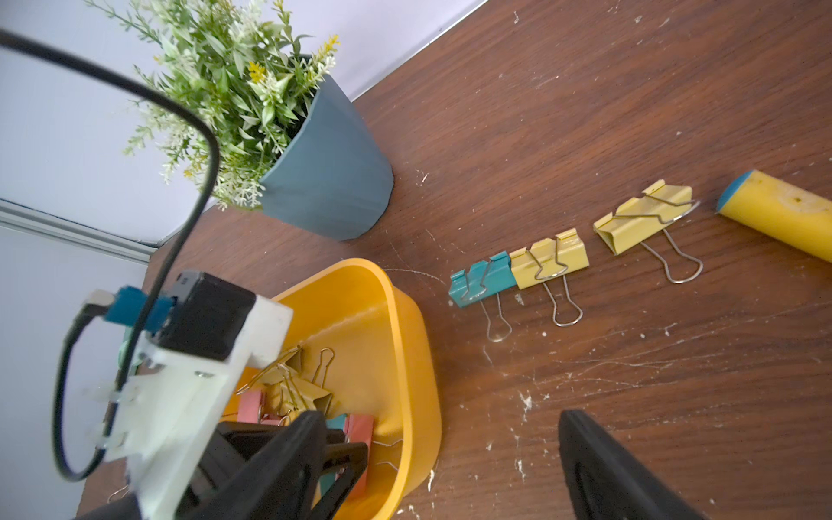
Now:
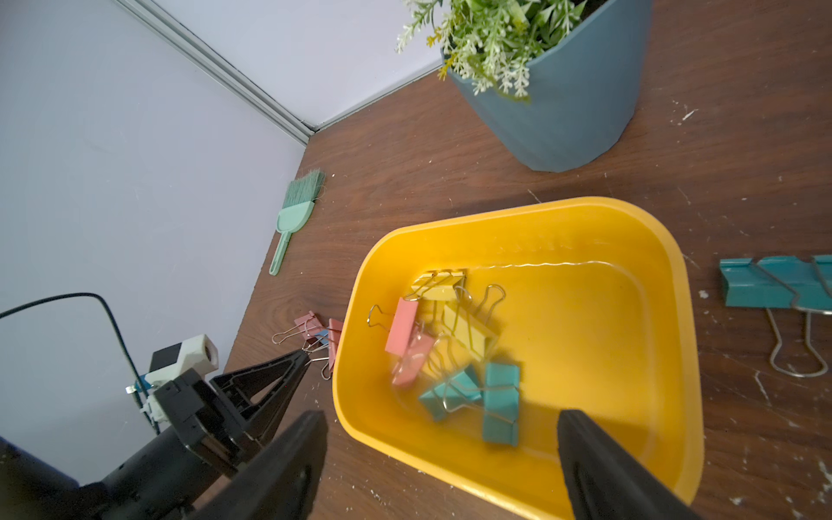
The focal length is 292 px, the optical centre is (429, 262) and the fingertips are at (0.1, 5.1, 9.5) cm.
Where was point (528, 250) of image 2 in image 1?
[329, 313]
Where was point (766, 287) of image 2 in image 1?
[472, 286]
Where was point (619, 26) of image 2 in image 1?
[326, 137]
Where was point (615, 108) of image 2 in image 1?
[365, 187]
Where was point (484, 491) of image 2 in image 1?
out of view
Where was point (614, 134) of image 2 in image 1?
[381, 202]
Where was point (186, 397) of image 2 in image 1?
out of view
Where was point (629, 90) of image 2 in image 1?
[371, 172]
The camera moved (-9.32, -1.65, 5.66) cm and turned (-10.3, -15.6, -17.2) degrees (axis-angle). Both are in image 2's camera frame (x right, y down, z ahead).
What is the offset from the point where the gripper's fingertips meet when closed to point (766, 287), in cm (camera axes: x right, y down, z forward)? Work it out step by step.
In image 1: (472, 286)
Lens distortion: small
Without the rotation = (472, 286) rotated by (10.3, 15.6, 17.2) degrees = (556, 259)
Disparity in x = 556 - 766 = -210 px
Pixels from centre = 556 - 429 = 127 px
Depth = (focal length × move right - pixels from centre × move ahead) / disparity = (292 × (-9.32) - 127 × 5.66) / (-210) = (-2721.44 - 718.82) / (-210) = -3440.26 / (-210) = 16.4 cm
Right of the camera = (x - centre x) × depth / focal length = (766 - 429) × 16.4 / 292 = 18.9 cm
Down from the camera = (y - centre y) × depth / focal length = (287 - 262) × 16.4 / 292 = 1.4 cm
From the fingertips = (right, down, depth) - fingertips = (18.9, 1.4, 16.4) - (0.1, 5.1, 9.5) = (18.8, -3.7, 6.9) cm
Between the fingers? no
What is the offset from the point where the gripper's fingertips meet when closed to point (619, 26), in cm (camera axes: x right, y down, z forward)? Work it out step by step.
In image 1: (326, 137)
Lens distortion: small
Without the rotation = (326, 137) rotated by (10.3, 15.6, 17.2) degrees = (454, 61)
Disparity in x = 454 - 619 = -165 px
Pixels from centre = 454 - 429 = 25 px
Depth = (focal length × move right - pixels from centre × move ahead) / disparity = (292 × (-9.32) - 25 × 5.66) / (-165) = (-2721.44 - 141.5) / (-165) = -2862.94 / (-165) = 17.4 cm
Right of the camera ≈ 11.3 cm
Down from the camera ≈ -13.3 cm
From the fingertips = (right, down, depth) - fingertips = (11.3, -13.3, 17.4) - (0.1, 5.1, 9.5) = (11.2, -18.4, 7.9) cm
Between the fingers? no
